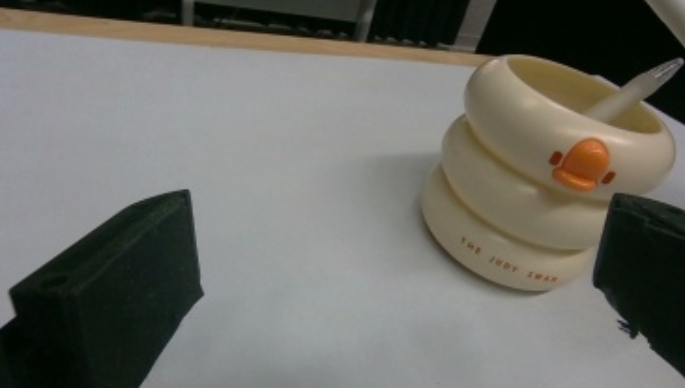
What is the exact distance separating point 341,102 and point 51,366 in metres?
0.305

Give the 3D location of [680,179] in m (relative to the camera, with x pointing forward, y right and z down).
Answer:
(0.395, 0.342, -0.015)

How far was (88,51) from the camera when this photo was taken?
31.0 cm

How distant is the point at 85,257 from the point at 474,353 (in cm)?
16.8

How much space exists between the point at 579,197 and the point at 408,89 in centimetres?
25.4

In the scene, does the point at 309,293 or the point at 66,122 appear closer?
the point at 309,293

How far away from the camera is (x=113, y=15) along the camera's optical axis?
4.935 feet

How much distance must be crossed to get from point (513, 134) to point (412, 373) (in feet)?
0.363

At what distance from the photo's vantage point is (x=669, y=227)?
0.210ft

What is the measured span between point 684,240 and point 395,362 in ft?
0.429

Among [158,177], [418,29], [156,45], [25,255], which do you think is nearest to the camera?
[25,255]

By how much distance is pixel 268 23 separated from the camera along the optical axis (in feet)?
6.460

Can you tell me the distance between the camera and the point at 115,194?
20.7 centimetres

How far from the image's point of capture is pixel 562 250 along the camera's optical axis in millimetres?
197

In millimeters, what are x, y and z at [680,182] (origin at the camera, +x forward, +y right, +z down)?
(390, 338, -11)

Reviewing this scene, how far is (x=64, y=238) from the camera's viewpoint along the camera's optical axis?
0.180 m

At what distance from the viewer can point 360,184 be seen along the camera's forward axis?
261 millimetres

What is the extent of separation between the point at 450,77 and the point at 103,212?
37.8 centimetres

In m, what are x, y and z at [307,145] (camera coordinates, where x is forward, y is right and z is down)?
(0.282, -0.023, -0.034)

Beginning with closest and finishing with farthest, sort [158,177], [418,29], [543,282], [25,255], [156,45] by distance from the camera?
1. [25,255]
2. [543,282]
3. [158,177]
4. [156,45]
5. [418,29]

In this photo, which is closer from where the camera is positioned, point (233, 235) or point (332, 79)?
point (233, 235)

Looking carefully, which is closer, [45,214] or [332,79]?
[45,214]

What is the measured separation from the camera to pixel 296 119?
12.02 inches
